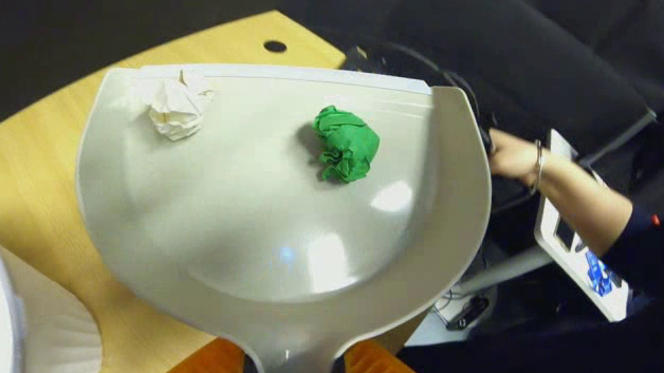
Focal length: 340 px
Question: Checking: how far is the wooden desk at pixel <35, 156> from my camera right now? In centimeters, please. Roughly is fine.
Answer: 46cm

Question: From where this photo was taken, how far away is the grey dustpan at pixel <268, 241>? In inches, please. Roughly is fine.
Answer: 7in

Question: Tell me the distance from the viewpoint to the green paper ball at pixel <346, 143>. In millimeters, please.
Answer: 164mm

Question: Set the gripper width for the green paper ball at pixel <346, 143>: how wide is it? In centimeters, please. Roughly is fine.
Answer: 3cm

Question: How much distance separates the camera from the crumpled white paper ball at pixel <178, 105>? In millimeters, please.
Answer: 162mm

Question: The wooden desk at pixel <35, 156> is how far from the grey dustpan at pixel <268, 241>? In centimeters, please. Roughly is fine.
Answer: 52cm

